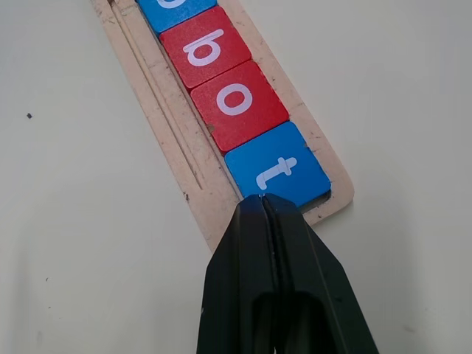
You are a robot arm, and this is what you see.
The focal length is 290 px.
To stop the blue tile near column 276, row 164 from being pushed sideways into the red block near column 203, row 47, which side of the blue tile near column 276, row 164 should a stopper go on, left or right, as the camera sees it? left
If the blue tile near column 276, row 164's image x-coordinate (increasing rightward) were mistakenly reported using the red block near column 203, row 47's, would the value be too small or too large? too small
